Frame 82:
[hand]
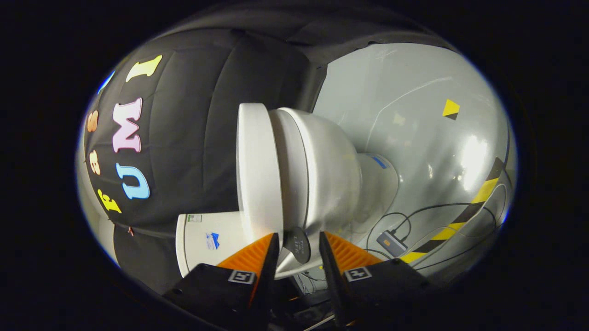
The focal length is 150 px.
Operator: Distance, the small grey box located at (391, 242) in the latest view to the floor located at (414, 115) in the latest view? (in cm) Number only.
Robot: 47.7
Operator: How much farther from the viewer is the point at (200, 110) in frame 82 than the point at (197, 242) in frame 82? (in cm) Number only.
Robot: 22.7
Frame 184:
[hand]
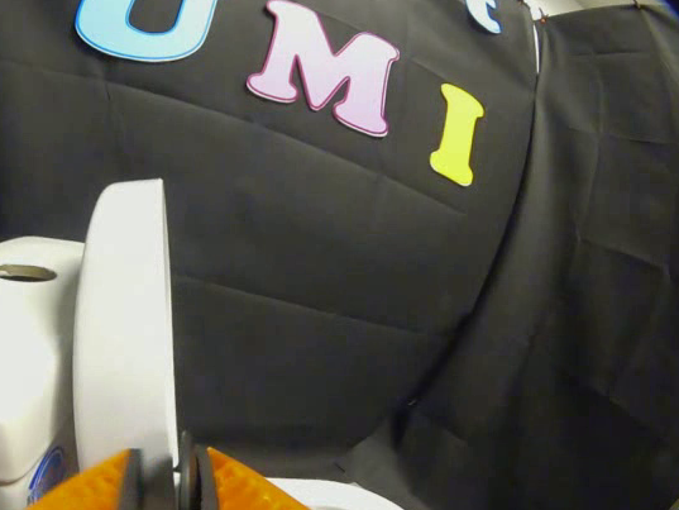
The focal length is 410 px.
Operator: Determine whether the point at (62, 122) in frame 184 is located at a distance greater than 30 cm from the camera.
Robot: yep
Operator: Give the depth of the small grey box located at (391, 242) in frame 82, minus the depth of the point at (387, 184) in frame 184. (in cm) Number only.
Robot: -61.9
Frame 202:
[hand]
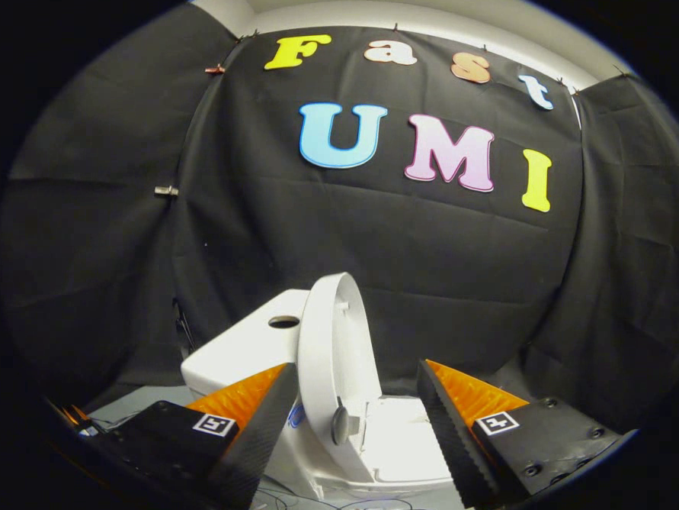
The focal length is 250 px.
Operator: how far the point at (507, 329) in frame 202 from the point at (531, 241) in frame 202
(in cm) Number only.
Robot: 46.5
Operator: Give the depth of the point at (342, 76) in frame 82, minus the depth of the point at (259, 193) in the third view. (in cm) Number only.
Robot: -27.7
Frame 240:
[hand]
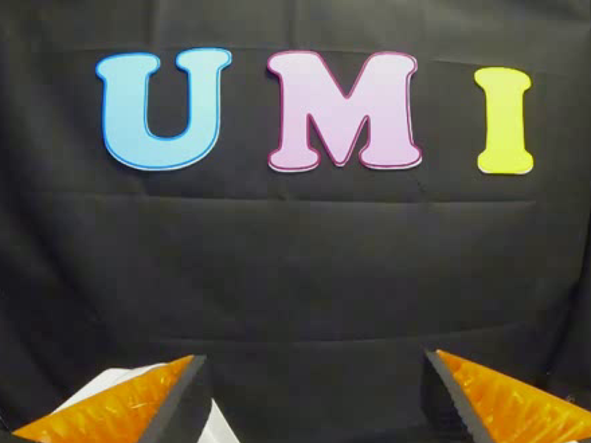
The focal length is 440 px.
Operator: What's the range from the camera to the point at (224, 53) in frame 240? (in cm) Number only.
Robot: 95.1
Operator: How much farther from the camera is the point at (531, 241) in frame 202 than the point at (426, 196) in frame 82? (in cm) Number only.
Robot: 49.4
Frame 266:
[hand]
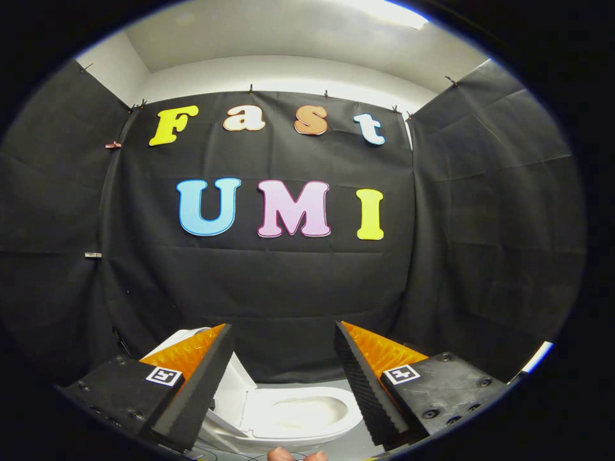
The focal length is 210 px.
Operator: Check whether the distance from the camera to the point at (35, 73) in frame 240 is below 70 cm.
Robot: nope
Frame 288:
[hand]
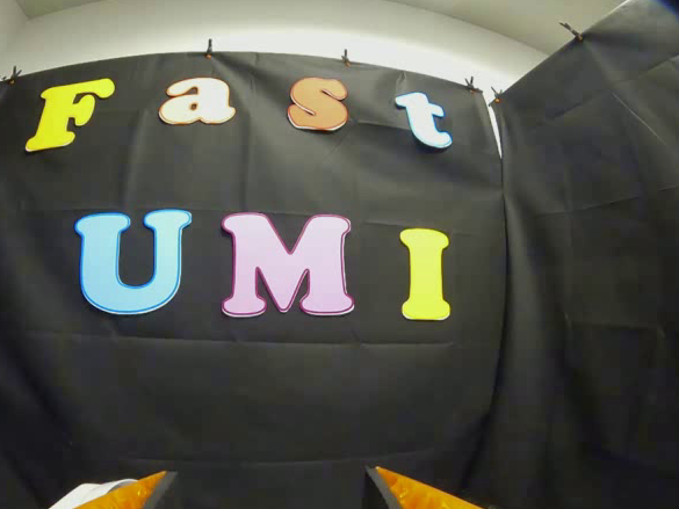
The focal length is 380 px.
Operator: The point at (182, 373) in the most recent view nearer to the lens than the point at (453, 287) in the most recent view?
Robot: yep
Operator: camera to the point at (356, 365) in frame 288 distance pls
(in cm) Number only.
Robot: 98.9
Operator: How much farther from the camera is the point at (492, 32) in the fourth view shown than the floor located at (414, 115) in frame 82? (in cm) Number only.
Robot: 65.0
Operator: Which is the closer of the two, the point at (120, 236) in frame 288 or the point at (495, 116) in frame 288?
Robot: point at (120, 236) in frame 288
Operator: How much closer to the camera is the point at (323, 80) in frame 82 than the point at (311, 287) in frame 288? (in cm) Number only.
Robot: 28.3
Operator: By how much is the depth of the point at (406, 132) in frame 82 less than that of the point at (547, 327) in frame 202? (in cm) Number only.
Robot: 48.6
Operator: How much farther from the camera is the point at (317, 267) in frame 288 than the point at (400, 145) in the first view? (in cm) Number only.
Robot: 63.8
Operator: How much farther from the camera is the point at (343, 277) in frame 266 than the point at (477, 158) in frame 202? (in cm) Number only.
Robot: 23.9
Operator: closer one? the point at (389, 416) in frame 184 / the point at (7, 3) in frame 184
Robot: point at (7, 3) in frame 184
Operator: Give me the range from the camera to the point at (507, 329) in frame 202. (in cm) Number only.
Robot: 89.7
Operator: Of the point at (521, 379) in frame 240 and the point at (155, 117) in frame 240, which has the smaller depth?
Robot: point at (155, 117) in frame 240
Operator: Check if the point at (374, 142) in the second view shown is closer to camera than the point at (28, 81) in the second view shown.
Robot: nope
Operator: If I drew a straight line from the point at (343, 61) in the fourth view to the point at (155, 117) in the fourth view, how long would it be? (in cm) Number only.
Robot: 46.7
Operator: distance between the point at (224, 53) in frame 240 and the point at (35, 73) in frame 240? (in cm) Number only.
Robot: 51.2
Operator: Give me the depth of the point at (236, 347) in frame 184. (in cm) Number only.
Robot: 88.4
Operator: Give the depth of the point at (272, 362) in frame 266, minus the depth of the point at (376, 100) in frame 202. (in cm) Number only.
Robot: 12.8
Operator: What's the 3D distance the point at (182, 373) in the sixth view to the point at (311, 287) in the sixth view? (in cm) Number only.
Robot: 42.9
